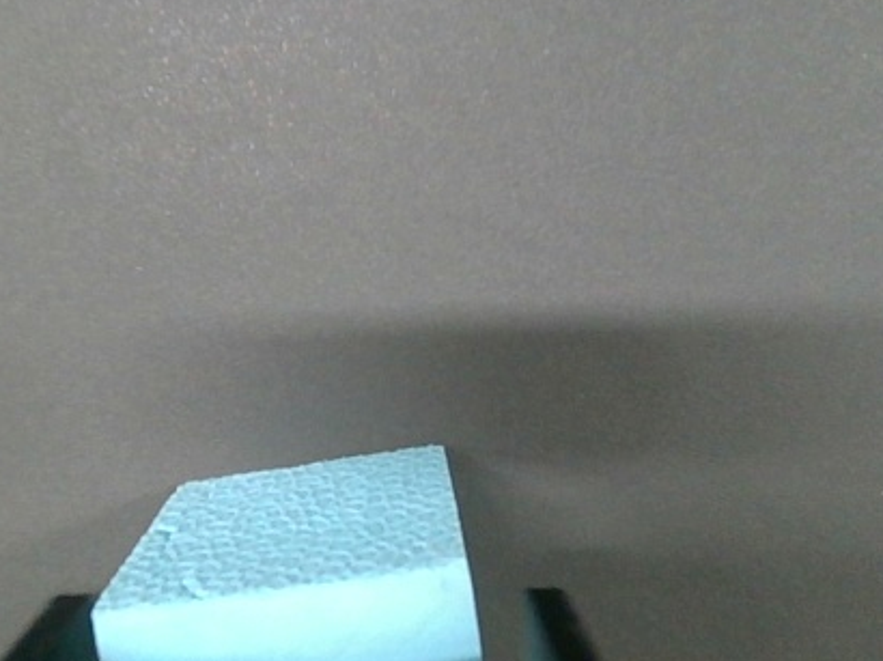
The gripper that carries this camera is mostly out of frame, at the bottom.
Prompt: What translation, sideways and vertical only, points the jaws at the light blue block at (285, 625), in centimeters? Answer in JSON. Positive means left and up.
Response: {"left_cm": 0.1, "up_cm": 2.6}

